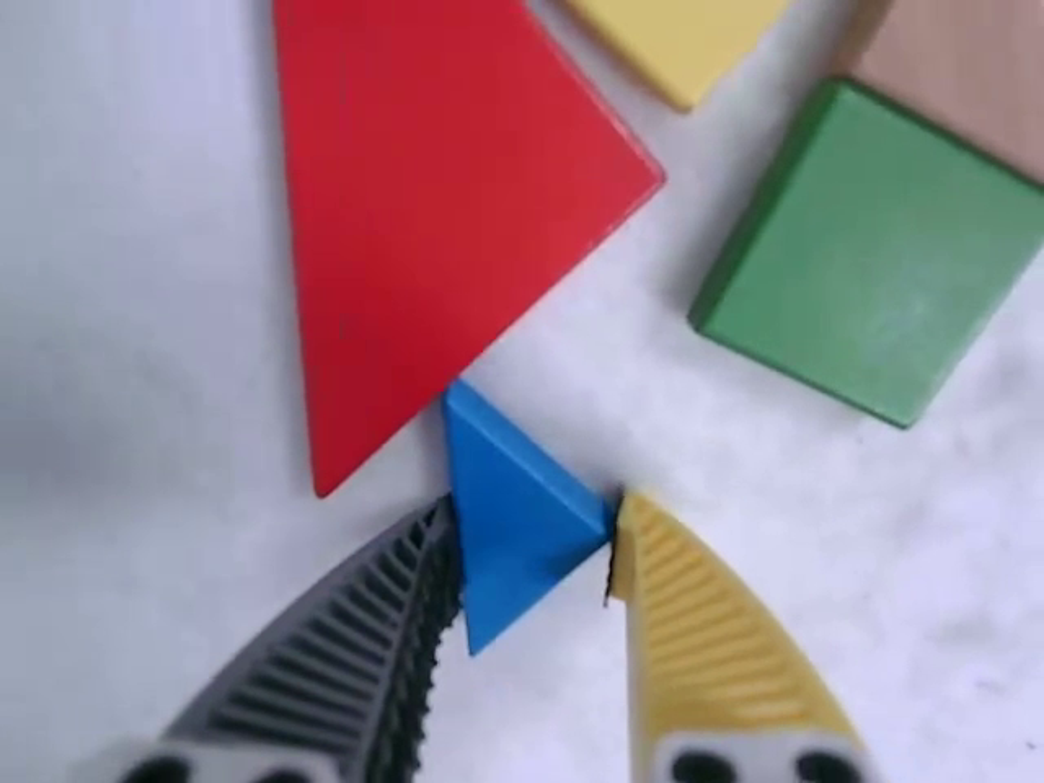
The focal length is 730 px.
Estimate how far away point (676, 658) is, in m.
0.09
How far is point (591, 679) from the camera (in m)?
0.13
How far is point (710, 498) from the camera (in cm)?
11.9
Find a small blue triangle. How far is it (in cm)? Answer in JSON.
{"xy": [514, 491], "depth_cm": 11.0}
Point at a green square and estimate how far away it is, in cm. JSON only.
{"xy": [873, 269], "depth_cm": 9.5}
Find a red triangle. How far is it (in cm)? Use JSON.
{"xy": [416, 196], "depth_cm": 9.5}
